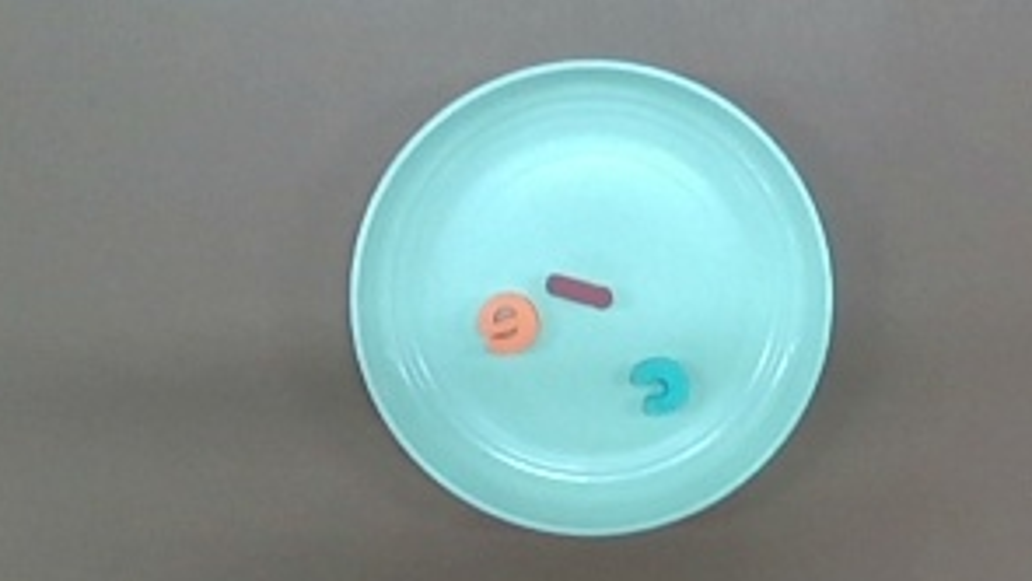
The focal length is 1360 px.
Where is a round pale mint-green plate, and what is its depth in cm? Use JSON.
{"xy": [620, 176], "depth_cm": 56.8}
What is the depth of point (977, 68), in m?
0.586
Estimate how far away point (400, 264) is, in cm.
55.5
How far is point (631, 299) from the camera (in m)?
0.580
